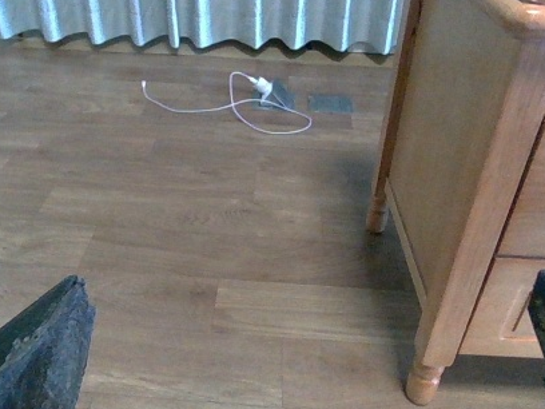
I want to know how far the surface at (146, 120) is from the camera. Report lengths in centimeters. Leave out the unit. 130.9
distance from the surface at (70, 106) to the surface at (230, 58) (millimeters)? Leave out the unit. 558
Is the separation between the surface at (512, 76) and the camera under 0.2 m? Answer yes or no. No
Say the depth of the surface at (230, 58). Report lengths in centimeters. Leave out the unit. 168.3
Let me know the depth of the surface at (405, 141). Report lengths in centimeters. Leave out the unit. 80.4
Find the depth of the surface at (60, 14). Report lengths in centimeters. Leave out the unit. 163.2
